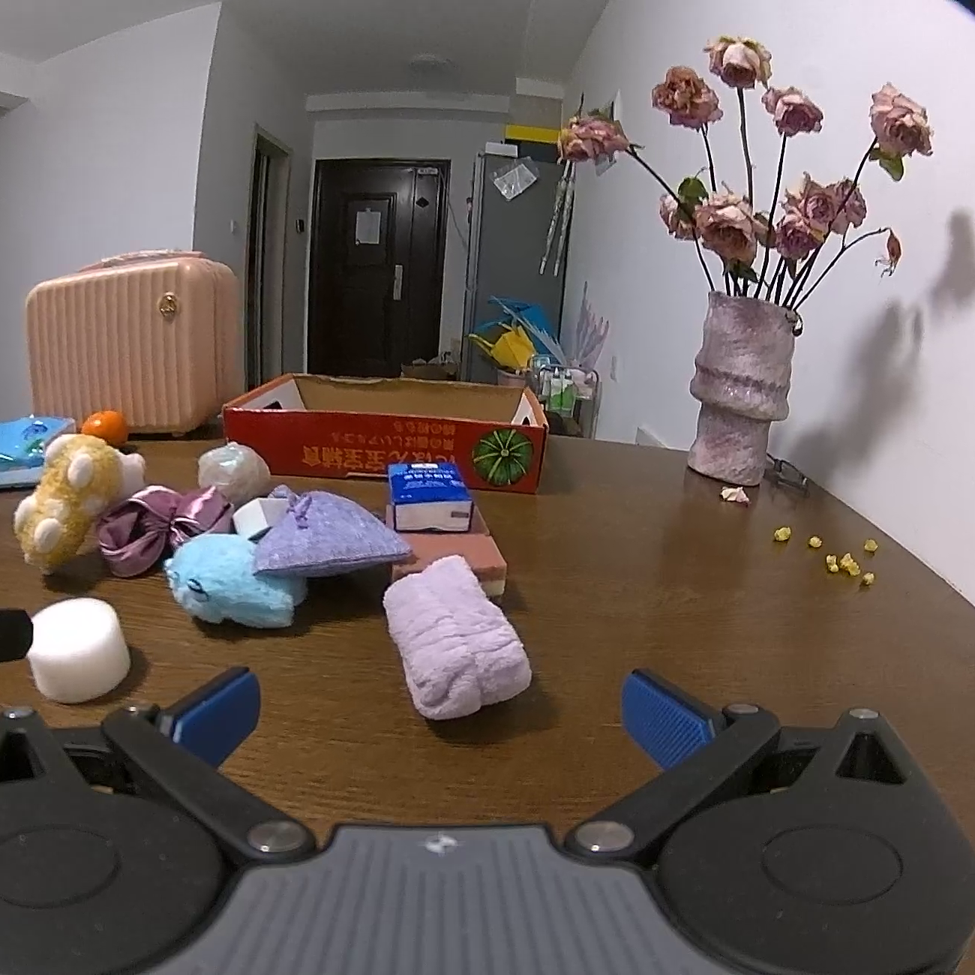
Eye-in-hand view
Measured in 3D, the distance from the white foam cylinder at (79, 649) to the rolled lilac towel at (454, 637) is 0.188 metres.
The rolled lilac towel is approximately 0.051 metres in width.
